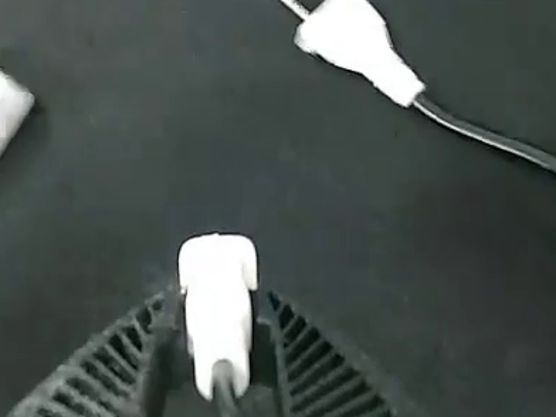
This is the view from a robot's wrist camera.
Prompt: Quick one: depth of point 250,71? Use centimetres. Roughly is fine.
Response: I'd say 22 centimetres.

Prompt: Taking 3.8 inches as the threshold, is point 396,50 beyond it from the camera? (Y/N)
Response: Y

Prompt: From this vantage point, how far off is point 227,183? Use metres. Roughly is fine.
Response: It's roughly 0.22 metres from the lens.

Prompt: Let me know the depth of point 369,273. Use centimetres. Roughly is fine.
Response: About 20 centimetres from the camera.

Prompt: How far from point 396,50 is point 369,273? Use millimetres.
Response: Looks like 74 millimetres.

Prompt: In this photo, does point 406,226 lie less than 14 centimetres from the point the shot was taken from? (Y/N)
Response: N

